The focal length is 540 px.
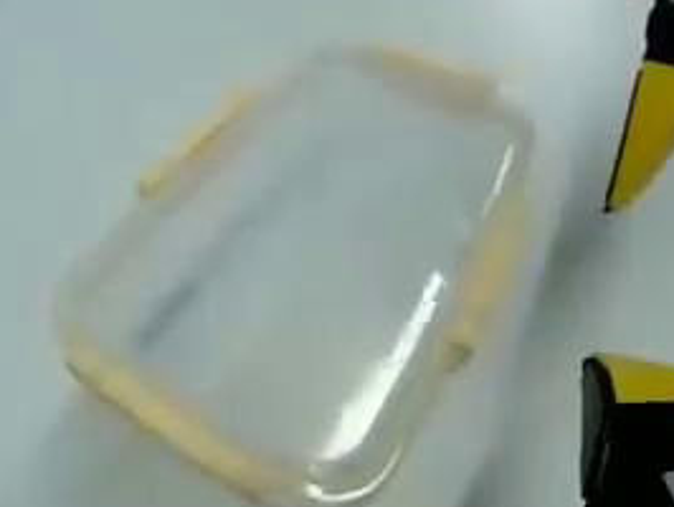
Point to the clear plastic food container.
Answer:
[307,269]

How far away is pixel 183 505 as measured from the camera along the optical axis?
6.93 inches

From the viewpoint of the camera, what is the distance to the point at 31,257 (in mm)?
228

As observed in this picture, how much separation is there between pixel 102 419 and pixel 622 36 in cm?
45.8

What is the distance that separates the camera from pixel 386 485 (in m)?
0.19

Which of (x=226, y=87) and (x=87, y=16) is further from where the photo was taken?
(x=87, y=16)

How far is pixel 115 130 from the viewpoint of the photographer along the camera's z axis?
282 millimetres

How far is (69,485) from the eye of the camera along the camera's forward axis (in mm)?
173

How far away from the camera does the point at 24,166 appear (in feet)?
0.85

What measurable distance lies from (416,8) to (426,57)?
6.9 centimetres

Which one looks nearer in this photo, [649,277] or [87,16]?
[649,277]

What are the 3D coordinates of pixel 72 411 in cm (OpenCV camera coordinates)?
(-10.1, 6.8, 19.0)

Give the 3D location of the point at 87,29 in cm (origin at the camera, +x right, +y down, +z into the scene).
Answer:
(-18.6, -16.1, 34.3)

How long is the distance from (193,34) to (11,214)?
186 mm

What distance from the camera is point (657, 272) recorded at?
0.817 ft

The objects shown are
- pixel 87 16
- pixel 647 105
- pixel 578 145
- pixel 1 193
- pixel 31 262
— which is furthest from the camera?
pixel 87 16

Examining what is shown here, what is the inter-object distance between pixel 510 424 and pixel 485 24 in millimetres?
301

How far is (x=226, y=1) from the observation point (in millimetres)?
373
